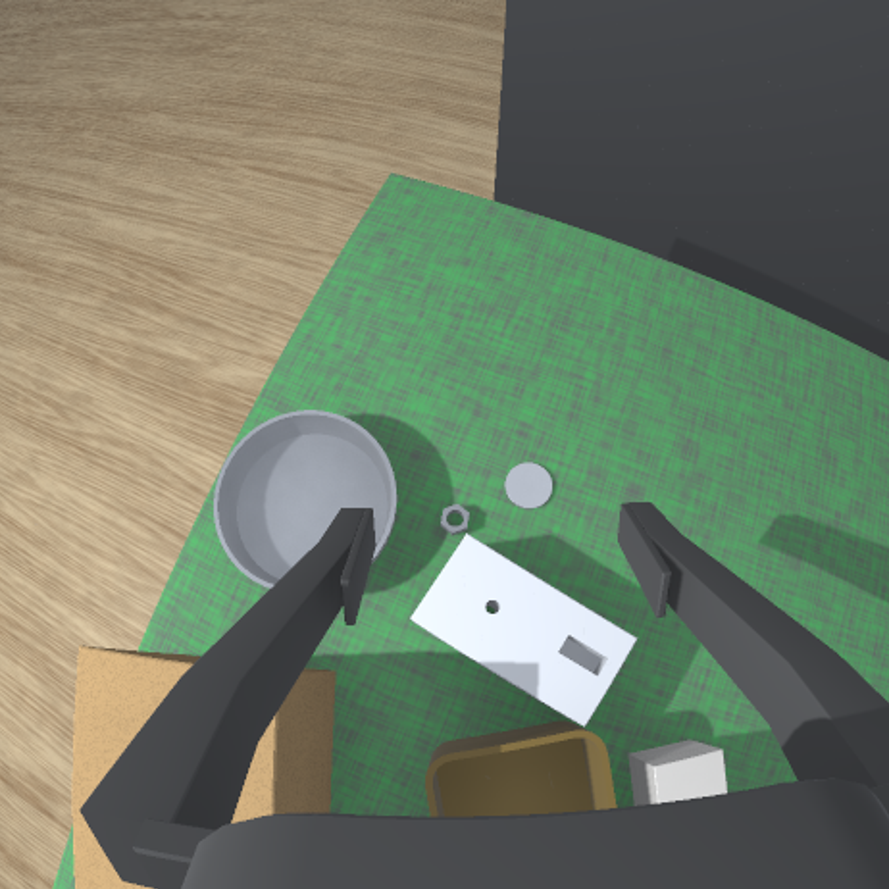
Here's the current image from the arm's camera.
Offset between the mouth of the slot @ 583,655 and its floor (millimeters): 13
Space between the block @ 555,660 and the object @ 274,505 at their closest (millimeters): 30
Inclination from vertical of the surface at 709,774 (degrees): 90
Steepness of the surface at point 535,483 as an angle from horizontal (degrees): 0
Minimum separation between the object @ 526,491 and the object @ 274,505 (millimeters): 55
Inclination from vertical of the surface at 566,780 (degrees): 90
